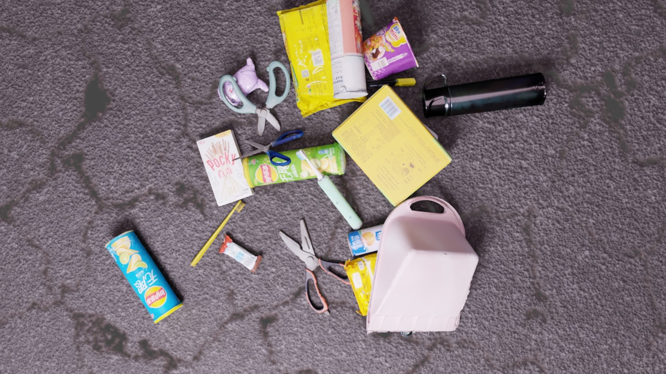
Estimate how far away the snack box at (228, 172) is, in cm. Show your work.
Edge pixels: (214, 135), (236, 201)
Physical size parallel to the image plane ≈ 15.8 cm
Size in the image = √((236 − 214)² + (201 − 135)²) = 70 px
Focal length ≈ 480 px
Distance from the camera = focal length × physical size ÷ size in the image = 480 × 15.8 ÷ 70 = 108.3 cm
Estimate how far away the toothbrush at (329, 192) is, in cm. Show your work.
Edge pixels: (299, 149), (359, 228)
Physical size parallel to the image plane ≈ 21.2 cm
Size in the image = √((359 − 299)² + (228 − 149)²) = 99 px
Distance from the camera = focal length × physical size ÷ size in the image = 480 × 21.2 ÷ 99 = 102.8 cm
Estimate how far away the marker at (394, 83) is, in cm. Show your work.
Edge pixels: (366, 83), (415, 82)
Physical size parallel to the image plane ≈ 10.6 cm
Size in the image = √((415 − 366)² + (83 − 82)²) = 49 px
Distance from the camera = focal length × physical size ÷ size in the image = 480 × 10.6 ÷ 49 = 103.8 cm
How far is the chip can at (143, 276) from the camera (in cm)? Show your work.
Edge pixels: (117, 235), (168, 315)
Physical size parallel to the image plane ≈ 21.6 cm
Size in the image = √((168 − 117)² + (315 − 235)²) = 95 px
Distance from the camera = focal length × physical size ÷ size in the image = 480 × 21.6 ÷ 95 = 109.1 cm
